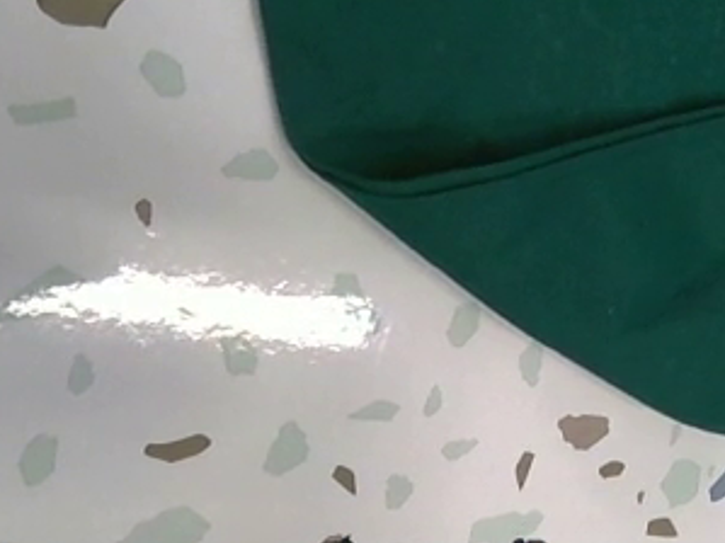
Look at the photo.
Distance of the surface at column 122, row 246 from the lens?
19.0cm

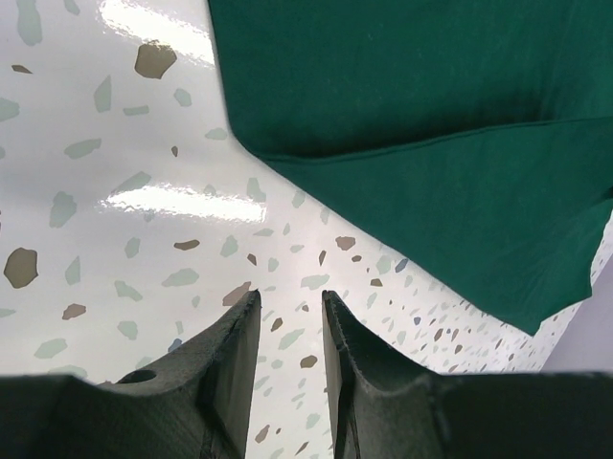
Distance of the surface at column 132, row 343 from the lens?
21.6cm

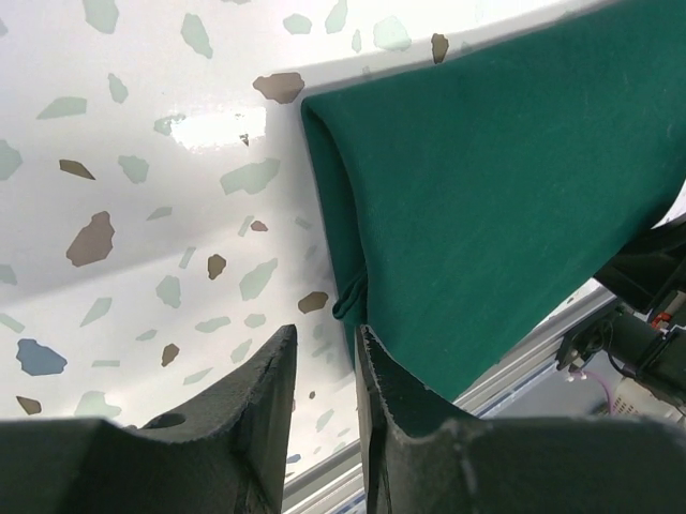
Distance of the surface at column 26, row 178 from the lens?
12.8cm

